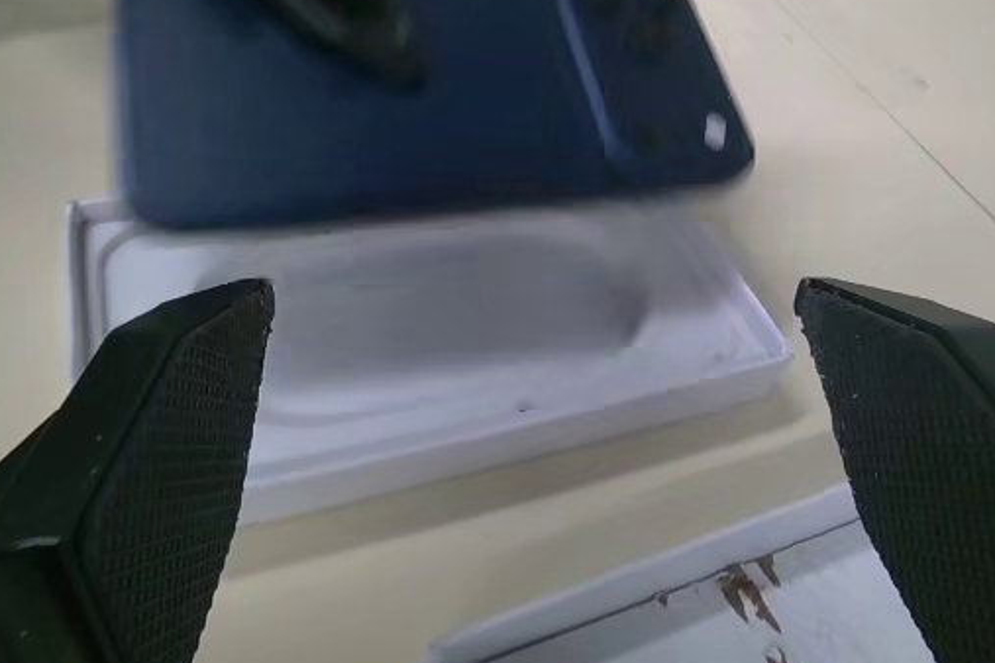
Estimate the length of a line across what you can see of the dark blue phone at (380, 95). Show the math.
True size: about 15.5 cm
Edges: (119, 101), (727, 88)
Size in the image = sqrt((727 - 119)^2 + (101 - 88)^2) = 608 px
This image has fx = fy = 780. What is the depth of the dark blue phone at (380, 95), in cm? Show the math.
Distance from the camera = focal length * true size / size in the image = 780 * 15.5 / 608 = 19.9 cm
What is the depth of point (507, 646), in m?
0.17
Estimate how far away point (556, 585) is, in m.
0.18
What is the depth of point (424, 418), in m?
0.20
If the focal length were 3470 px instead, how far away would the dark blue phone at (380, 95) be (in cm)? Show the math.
Distance from the camera = focal length * true size / size in the image = 3470 * 15.5 / 608 = 88.5 cm
